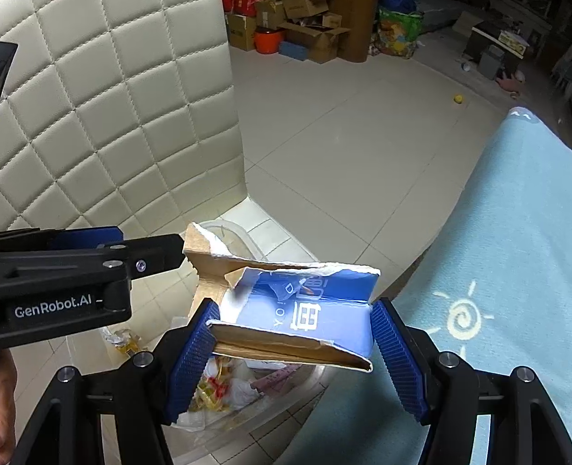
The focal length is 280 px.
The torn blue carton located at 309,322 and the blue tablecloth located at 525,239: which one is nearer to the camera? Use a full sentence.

Comparing how far the torn blue carton located at 309,322 and the blue tablecloth located at 525,239 are from the camera, the nearer is the torn blue carton.

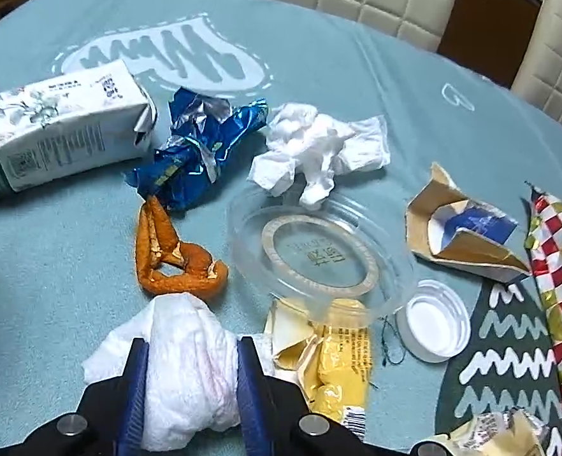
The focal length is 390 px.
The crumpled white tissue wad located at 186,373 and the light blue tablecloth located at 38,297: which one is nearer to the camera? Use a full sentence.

Comparing how far the crumpled white tissue wad located at 186,373 and the light blue tablecloth located at 38,297 are from the camera, the nearer is the crumpled white tissue wad.

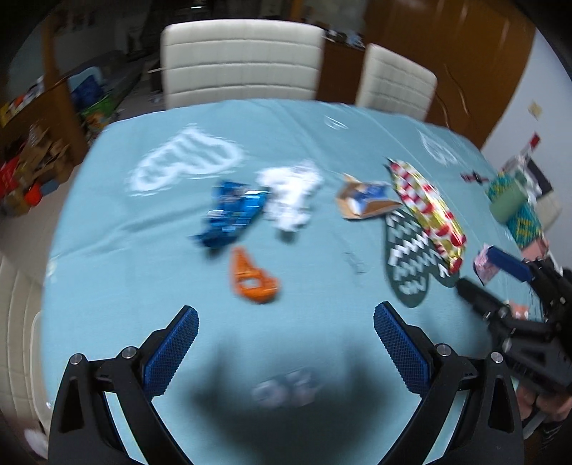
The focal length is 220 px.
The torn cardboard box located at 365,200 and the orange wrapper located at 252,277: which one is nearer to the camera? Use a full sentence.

Comparing how far the torn cardboard box located at 365,200 and the orange wrapper located at 252,277 are from the camera, the nearer is the orange wrapper.

